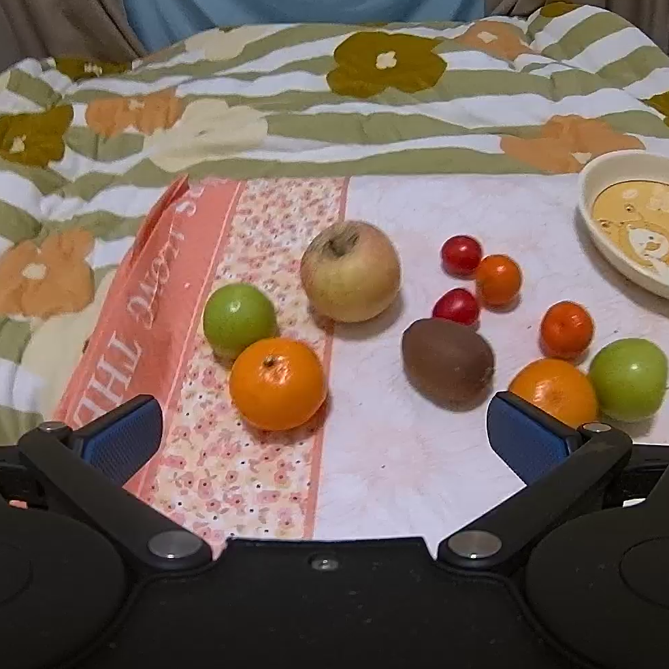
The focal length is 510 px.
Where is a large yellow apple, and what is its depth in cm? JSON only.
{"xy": [350, 272], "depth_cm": 33.6}
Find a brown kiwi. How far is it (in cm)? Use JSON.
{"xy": [447, 363], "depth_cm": 30.4}
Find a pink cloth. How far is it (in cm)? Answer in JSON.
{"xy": [403, 465], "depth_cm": 29.4}
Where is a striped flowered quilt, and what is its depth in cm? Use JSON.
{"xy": [307, 111], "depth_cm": 96.9}
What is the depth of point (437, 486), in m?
0.281
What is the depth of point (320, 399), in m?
0.310
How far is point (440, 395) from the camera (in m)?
0.310
